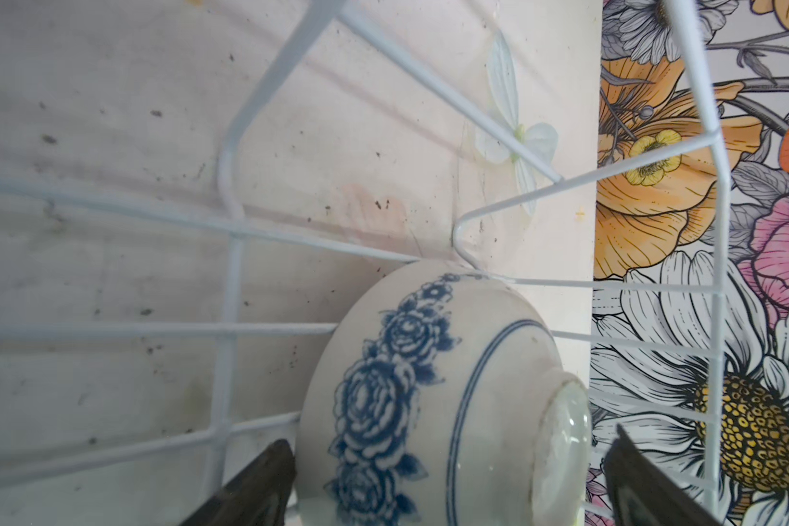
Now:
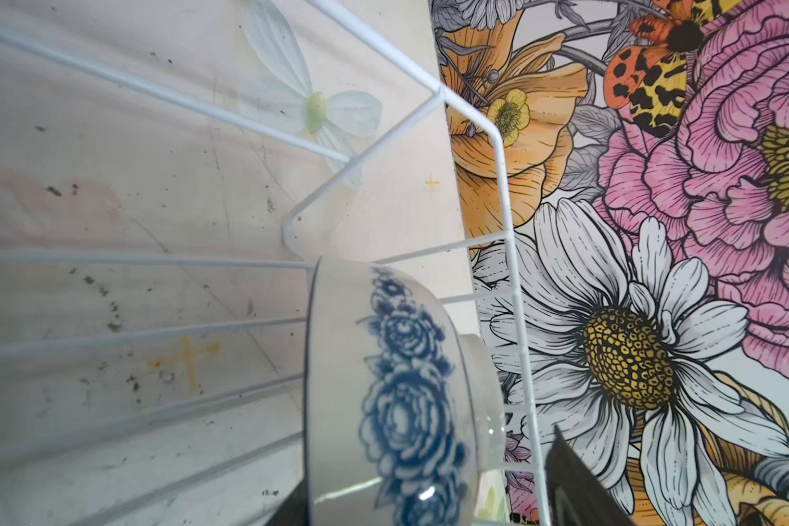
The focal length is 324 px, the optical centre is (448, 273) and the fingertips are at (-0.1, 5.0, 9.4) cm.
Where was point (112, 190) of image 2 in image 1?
[404, 206]
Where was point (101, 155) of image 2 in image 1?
[403, 177]
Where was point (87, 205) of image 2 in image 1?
[391, 216]
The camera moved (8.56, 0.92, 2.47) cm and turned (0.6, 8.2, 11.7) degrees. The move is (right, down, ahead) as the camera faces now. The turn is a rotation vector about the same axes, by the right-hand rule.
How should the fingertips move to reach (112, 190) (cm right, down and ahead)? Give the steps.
In image 1: (404, 206)
Lens distortion: small
With the camera's turn undone = (404, 206) rotated by (-0.6, -8.2, -11.7) degrees = (343, 223)
Disparity in x = 343 − 112 = 231 px
Pixels from centre = 343 − 448 = -105 px
Depth = (focal length × move right − pixels from centre × move ahead) / disparity = (324 × 8.56 − (-105) × 2.47) / 231 = (2773.44 − (-259.35)) / 231 = 3032.79 / 231 = 13.1 cm
Right of the camera ≈ -13.6 cm
Down from the camera ≈ -3.2 cm
Offset = (right, down, depth) − fingertips = (-13.6, -3.2, 13.1) − (-0.1, 5.0, 9.4) = (-13.5, -8.2, 3.7) cm
If I closed now, would that point be between the fingertips? no
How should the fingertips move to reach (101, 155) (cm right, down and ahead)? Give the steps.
In image 1: (403, 177)
Lens distortion: small
With the camera's turn undone = (403, 177) rotated by (-0.6, -8.2, -11.7) degrees = (336, 194)
Disparity in x = 336 − 101 = 235 px
Pixels from centre = 336 − 448 = -112 px
Depth = (focal length × move right − pixels from centre × move ahead) / disparity = (324 × 8.56 − (-112) × 2.47) / 235 = (2773.44 − (-276.64)) / 235 = 3050.08 / 235 = 13.0 cm
Right of the camera ≈ -13.9 cm
Down from the camera ≈ -4.5 cm
Offset = (right, down, depth) − fingertips = (-13.9, -4.5, 13.0) − (-0.1, 5.0, 9.4) = (-13.8, -9.5, 3.6) cm
If I closed now, would that point be between the fingertips? no
